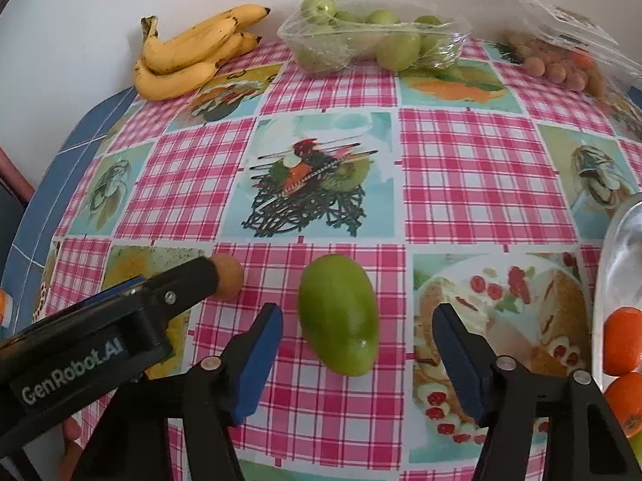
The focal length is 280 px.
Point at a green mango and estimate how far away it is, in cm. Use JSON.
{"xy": [338, 314], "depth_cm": 11.0}
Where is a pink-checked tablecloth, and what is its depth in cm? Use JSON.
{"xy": [471, 159], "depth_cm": 18.1}
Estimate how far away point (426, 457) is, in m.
0.10
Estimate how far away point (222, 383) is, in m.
0.07
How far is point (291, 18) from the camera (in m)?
0.23
